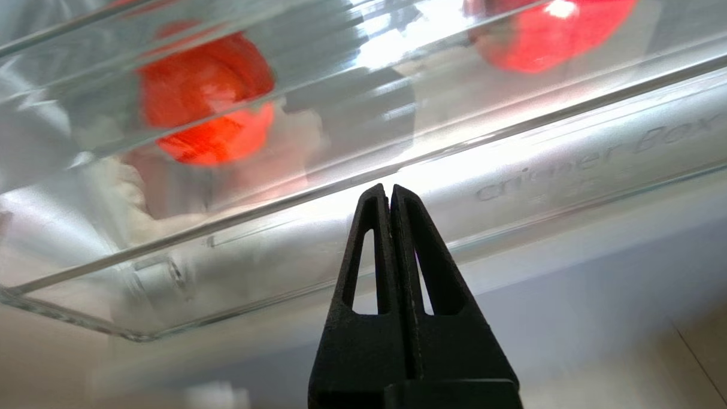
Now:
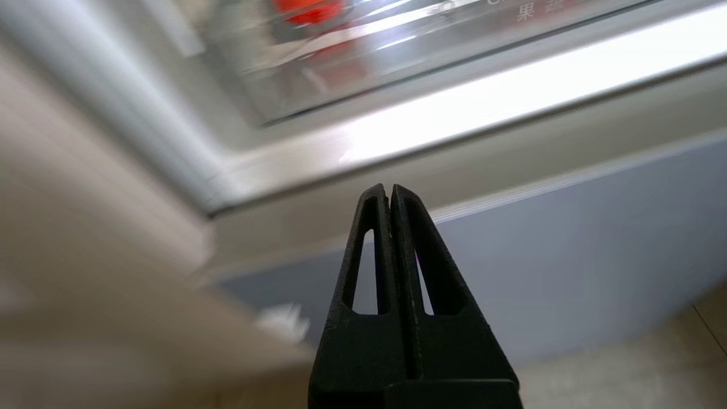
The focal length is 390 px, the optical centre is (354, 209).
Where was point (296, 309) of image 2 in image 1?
[225, 383]
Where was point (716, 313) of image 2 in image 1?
[692, 327]
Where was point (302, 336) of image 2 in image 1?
[246, 401]
